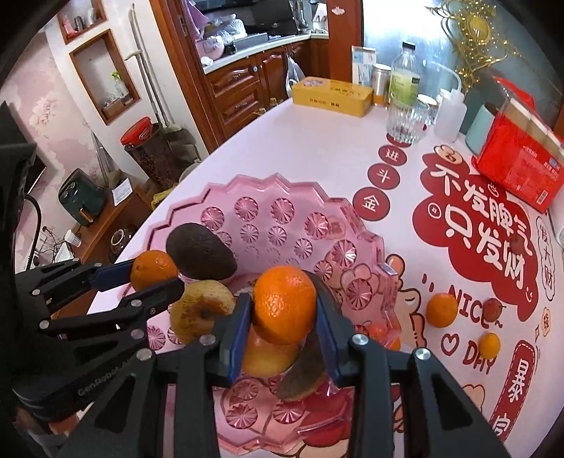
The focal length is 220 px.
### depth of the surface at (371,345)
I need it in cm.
Approx. 7.2 cm

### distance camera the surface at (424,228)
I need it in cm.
Approx. 26.0 cm

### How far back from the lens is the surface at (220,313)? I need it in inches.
Approx. 7.2 in

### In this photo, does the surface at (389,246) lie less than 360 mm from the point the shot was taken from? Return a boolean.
True

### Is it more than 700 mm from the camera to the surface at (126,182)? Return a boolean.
True

